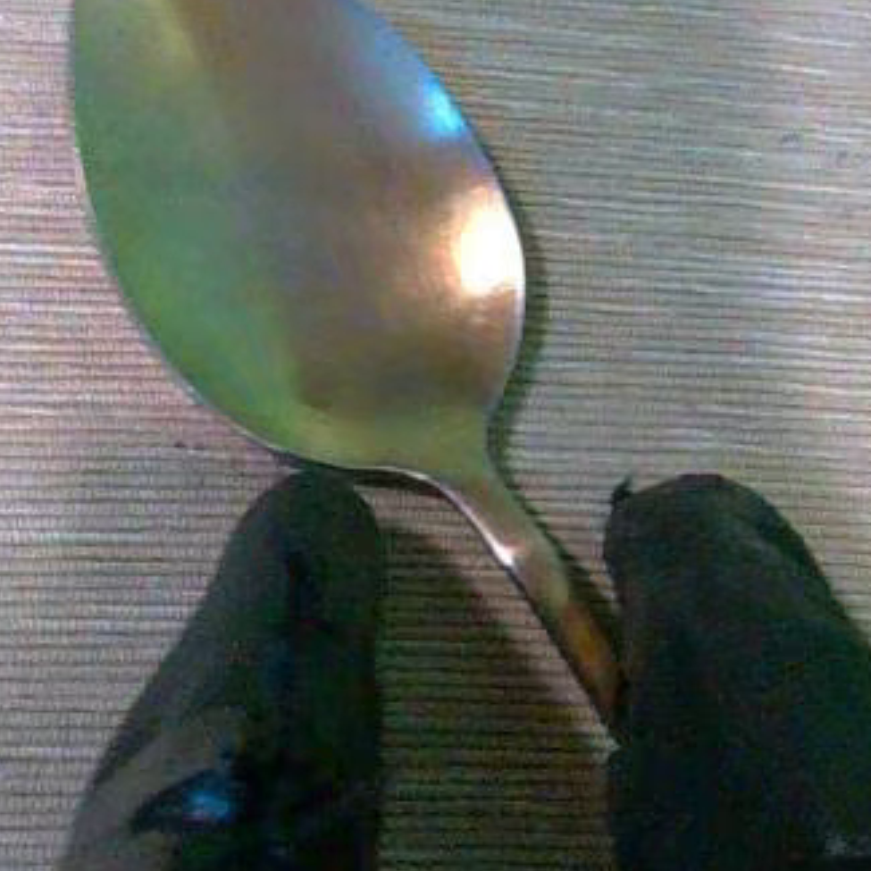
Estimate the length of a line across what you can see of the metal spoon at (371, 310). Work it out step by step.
Actual size ~ 3.7 cm
Edges: (232, 419), (511, 202)
Size in pixels = sqrt((511 - 232)**2 + (419 - 202)**2) = 353 px
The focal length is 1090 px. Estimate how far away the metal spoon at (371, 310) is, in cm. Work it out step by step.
Distance from the camera = focal length * actual size / size in pixels = 1090 * 3.7 / 353 = 11.4 cm
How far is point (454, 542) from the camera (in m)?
0.10
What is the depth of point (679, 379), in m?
0.11
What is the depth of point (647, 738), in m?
0.09
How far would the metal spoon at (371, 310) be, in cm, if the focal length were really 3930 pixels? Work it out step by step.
Distance from the camera = focal length * actual size / size in pixels = 3930 * 3.7 / 353 = 41.2 cm
